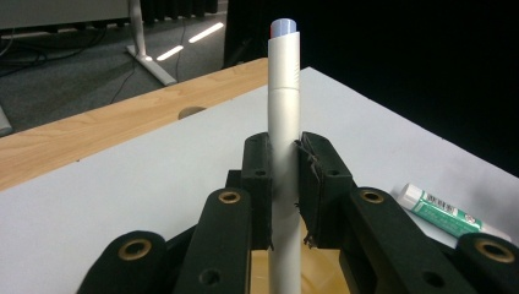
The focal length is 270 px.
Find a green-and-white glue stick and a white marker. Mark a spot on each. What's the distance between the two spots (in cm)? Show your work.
Green-and-white glue stick: pixel (430, 207), depth ≈ 26.2 cm
White marker: pixel (283, 42), depth ≈ 9.6 cm
Difference across the image ≈ 18.8 cm
Depth difference = 26.2 - 9.6 = 16.6 cm
Total distance = sqrt(difference across the image^2 + depth difference^2) = sqrt(18.8^2 + 16.6^2) = 25.1 cm
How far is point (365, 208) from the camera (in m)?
0.07
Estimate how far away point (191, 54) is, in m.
1.79
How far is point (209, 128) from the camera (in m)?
0.32
